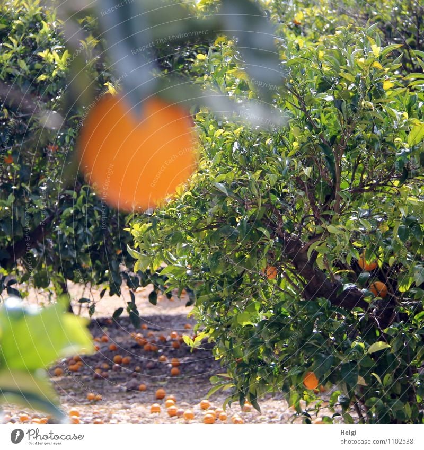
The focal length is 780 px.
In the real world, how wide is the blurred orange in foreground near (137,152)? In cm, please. 7.5cm
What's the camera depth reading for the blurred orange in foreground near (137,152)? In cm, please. 51.7cm
